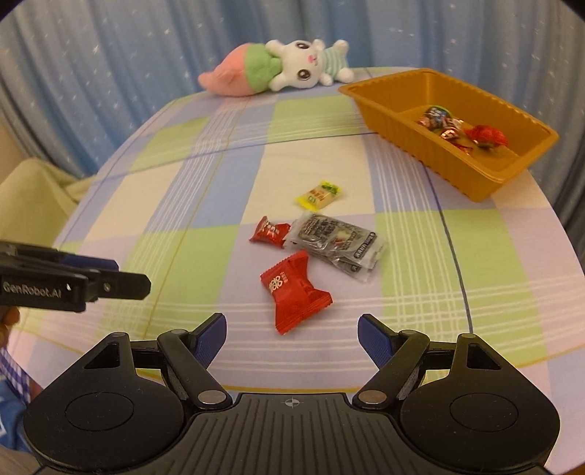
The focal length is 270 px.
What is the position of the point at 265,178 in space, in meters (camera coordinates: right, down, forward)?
(-0.034, -0.096, 0.346)

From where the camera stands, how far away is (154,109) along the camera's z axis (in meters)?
0.829

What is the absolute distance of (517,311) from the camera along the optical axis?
171 millimetres

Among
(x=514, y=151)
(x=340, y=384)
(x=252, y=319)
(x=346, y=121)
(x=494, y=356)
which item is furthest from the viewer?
(x=346, y=121)

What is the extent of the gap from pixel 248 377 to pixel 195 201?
244 millimetres

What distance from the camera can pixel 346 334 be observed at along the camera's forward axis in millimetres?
202

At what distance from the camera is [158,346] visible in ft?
0.264

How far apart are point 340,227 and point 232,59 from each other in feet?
1.658

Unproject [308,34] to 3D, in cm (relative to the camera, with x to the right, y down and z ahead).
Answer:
(4.7, -61.7, 59.2)

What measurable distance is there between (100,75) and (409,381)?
1173mm

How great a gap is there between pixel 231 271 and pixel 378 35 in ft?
2.497

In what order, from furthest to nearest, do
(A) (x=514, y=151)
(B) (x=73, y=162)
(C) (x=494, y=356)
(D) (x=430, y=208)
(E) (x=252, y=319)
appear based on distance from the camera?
(B) (x=73, y=162) → (A) (x=514, y=151) → (D) (x=430, y=208) → (E) (x=252, y=319) → (C) (x=494, y=356)

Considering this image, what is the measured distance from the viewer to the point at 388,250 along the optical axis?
241mm

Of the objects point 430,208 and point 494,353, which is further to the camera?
point 430,208

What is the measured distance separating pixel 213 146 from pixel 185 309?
0.308 meters

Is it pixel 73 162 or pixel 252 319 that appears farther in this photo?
pixel 73 162

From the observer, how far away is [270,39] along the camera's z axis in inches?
22.94

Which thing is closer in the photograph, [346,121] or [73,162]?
[346,121]

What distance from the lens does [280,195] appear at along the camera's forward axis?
0.318 metres

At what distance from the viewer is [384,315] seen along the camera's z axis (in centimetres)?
20.4

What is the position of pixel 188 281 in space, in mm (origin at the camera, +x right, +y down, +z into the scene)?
(-105, 29, 265)

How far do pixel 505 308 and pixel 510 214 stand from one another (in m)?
0.123

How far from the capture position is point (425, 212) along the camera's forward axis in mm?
259
